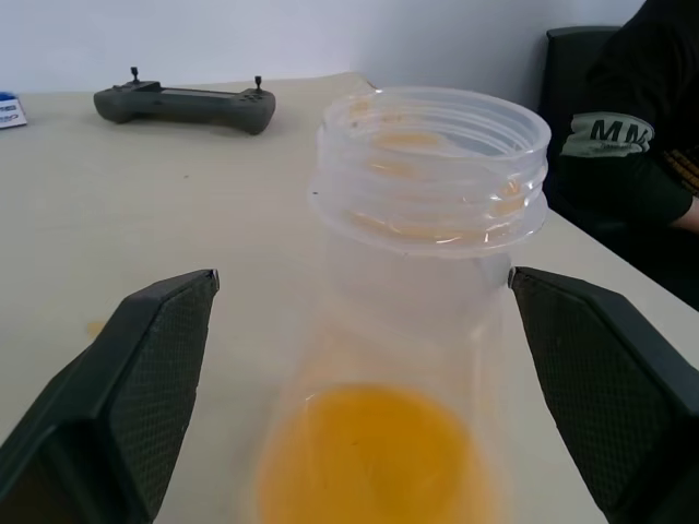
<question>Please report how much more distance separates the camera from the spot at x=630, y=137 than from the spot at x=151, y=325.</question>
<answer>0.605 m.</answer>
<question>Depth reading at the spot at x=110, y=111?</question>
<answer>0.531 m.</answer>
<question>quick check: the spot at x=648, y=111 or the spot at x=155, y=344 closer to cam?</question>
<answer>The spot at x=155, y=344.</answer>
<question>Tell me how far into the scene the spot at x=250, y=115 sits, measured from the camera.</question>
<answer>0.521 m.</answer>
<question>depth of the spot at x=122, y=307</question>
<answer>0.073 m.</answer>
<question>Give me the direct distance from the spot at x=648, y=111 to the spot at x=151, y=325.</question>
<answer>0.821 m.</answer>
